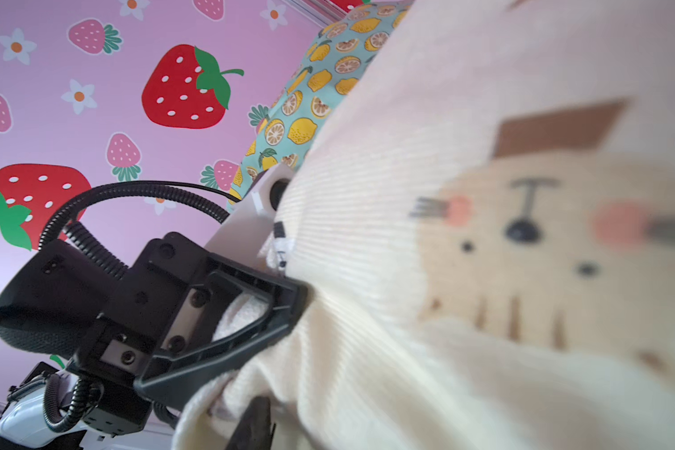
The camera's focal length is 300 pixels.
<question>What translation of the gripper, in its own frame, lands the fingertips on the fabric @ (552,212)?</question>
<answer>right: 3.9 cm, up: 7.1 cm, back: 1.7 cm</answer>
